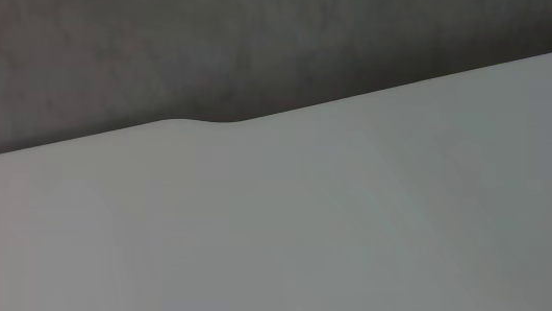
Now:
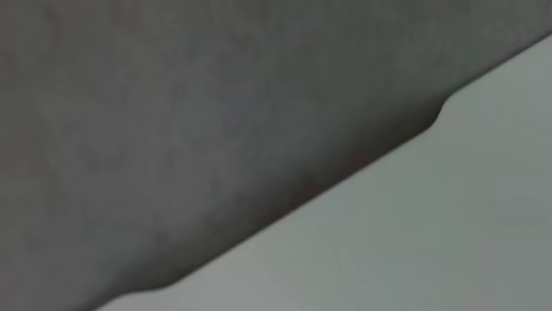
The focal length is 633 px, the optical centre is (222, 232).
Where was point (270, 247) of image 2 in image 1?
[371, 110]
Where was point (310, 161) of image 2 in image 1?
[453, 27]
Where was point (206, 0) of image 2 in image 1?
out of view
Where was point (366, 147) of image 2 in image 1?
[523, 38]
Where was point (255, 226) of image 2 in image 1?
[356, 93]
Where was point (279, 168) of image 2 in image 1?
[413, 20]
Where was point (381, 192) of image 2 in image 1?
[531, 87]
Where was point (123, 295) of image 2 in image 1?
[176, 120]
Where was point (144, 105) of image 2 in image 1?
out of view
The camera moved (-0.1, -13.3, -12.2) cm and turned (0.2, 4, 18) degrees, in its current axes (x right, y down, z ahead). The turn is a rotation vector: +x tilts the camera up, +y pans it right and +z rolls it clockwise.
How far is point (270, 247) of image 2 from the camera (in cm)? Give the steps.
Match in image 1: (371, 110)
Lens distortion: small
Without the rotation = (371, 110) rotated by (-0.2, -4, -18) degrees = (282, 81)
Shift in y = 81 - 247 = -166 px
Pixels from centre = 81 - 232 = -151 px
Depth = (focal length * move down - pixels from centre * move ahead) / shift = (633 * (-13.3) - (-151) * (-12.2)) / (-166) = (-8418.9 - 1842.2) / (-166) = -10261.1 / (-166) = 61.8 cm
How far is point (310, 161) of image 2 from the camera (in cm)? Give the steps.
Match in image 1: (453, 27)
Lens distortion: small
Without the rotation = (453, 27) rotated by (-0.2, -4, -18) degrees = (332, -20)
Shift in y = -20 - 161 = -181 px
Pixels from centre = -20 - 232 = -252 px
Depth = (focal length * move down - pixels from centre * move ahead) / shift = (633 * (-13.3) - (-252) * (-12.2)) / (-181) = (-8418.9 - 3074.4) / (-181) = -11493.3 / (-181) = 63.5 cm
